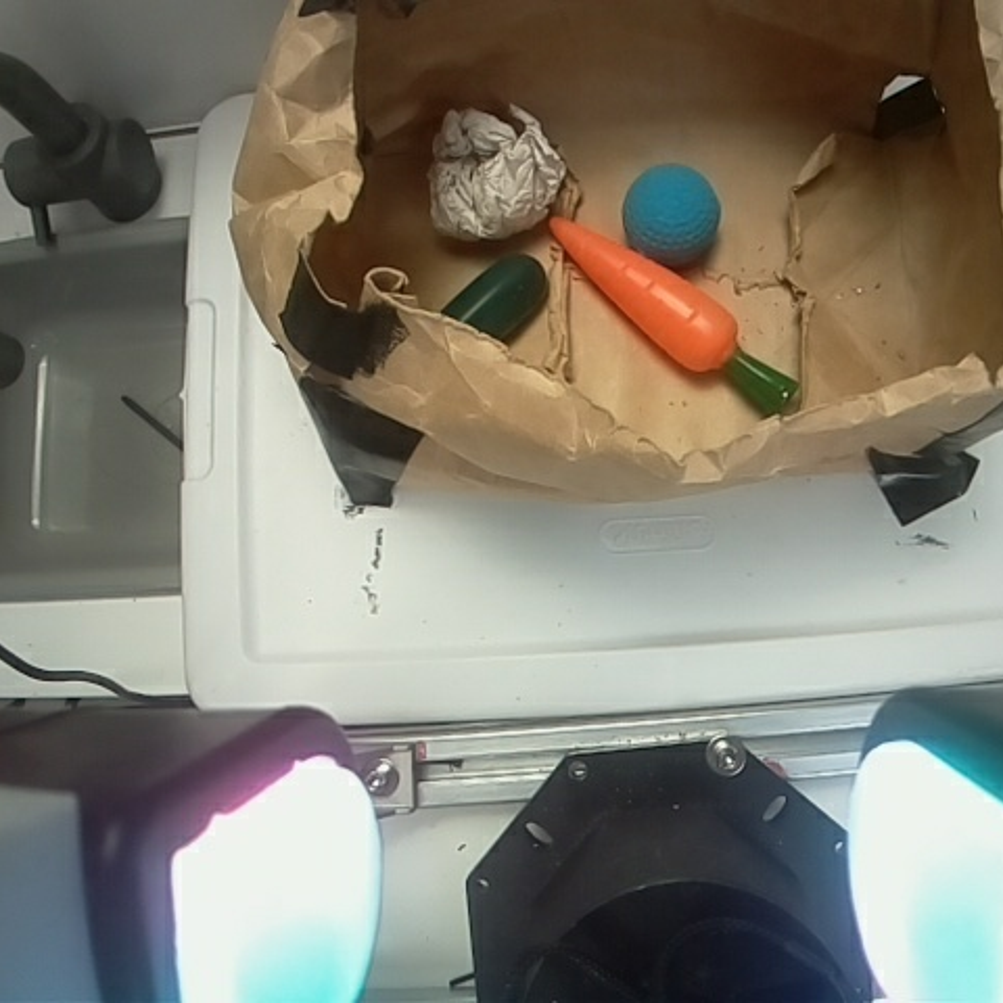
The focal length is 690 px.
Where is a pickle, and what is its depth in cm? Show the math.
Pixel: (498, 295)
Edges: (478, 276), (527, 325)
Span in pixels = sqrt((527 - 478)^2 + (325 - 276)^2) = 69 px
Physical span: about 2.8 cm
Depth = focal length * physical span / span in pixels = 690 * 2.8 / 69 = 28.0 cm
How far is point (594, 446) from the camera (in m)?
0.169
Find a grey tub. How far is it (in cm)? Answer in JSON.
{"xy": [55, 418], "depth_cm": 30.6}
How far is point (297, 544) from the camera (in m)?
0.292
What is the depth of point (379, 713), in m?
0.285
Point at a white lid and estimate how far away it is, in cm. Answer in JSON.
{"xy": [659, 584], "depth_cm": 28.9}
